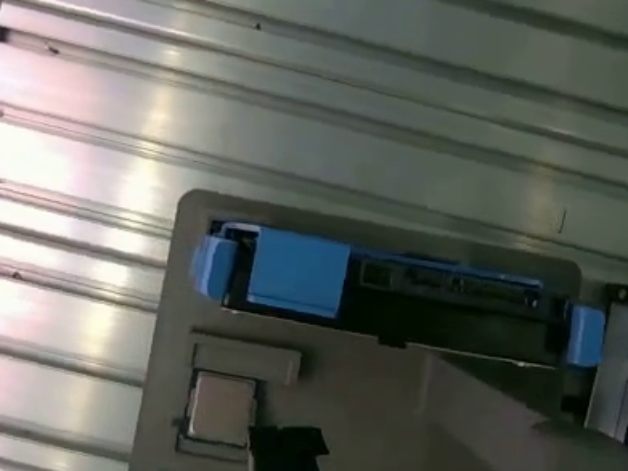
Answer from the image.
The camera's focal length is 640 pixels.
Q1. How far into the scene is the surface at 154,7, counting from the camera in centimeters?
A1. About 33.0 cm.

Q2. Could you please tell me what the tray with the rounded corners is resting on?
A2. The tray is resting on a ridged metal surface.

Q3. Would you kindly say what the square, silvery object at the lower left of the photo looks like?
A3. It looks like a processor chip.

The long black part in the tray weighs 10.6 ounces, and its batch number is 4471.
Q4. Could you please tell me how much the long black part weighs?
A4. The long black part weighs 10.6 ounces.

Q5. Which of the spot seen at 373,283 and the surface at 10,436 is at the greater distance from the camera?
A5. The surface at 10,436.

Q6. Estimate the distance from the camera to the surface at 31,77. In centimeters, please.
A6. About 32.0 cm.

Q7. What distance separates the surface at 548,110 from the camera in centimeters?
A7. About 36.2 cm.

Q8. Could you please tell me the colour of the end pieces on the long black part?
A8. Blue

